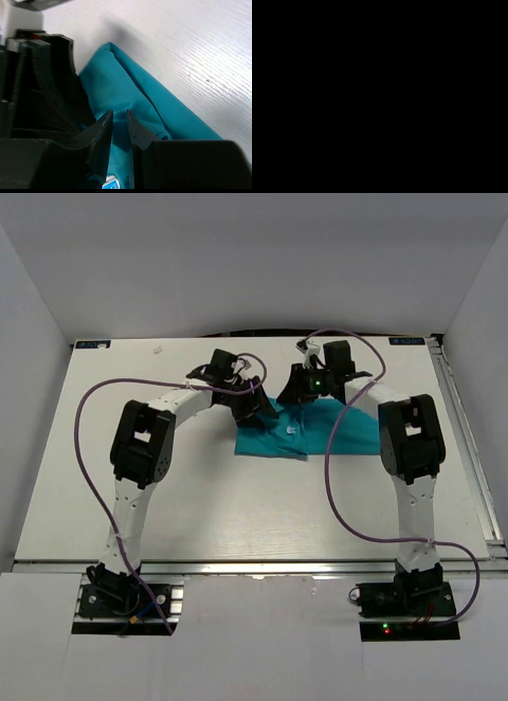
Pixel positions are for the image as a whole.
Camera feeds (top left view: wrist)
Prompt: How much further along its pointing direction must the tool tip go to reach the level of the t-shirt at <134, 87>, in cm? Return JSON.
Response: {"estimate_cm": 3.4}

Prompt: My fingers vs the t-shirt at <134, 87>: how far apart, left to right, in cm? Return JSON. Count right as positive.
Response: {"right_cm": 1.5}

